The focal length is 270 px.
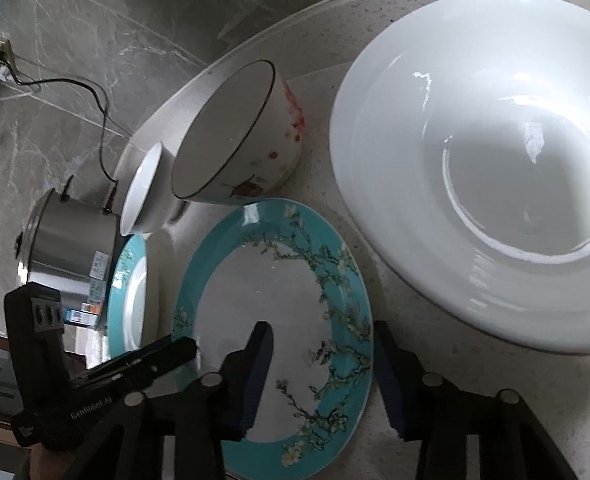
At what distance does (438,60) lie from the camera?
0.348ft

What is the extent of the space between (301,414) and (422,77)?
0.191 metres

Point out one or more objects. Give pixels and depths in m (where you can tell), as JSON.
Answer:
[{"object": "steel pot", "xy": [68, 245]}, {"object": "wide bowl", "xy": [518, 164], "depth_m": 0.098}, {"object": "bowls", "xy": [227, 127], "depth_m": 0.214}]

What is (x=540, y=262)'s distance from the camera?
8.1 centimetres

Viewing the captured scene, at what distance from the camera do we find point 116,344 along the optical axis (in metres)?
0.335

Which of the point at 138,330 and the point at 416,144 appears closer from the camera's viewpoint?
the point at 416,144

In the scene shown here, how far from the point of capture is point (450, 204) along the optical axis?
115 mm

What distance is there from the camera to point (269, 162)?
161mm

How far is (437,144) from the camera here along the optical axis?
0.409ft

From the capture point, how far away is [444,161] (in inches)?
4.83

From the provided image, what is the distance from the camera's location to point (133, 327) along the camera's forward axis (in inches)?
13.31

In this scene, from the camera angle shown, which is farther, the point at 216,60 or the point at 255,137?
the point at 216,60

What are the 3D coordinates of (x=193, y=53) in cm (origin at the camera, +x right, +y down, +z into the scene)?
(-12.6, -22.5, 25.6)

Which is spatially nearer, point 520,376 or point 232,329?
point 520,376

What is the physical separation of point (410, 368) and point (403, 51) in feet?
0.463

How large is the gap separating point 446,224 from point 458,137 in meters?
0.054

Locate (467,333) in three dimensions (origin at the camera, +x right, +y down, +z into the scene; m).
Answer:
(0.074, 0.040, 0.096)

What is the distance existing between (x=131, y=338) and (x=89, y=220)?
0.227 meters
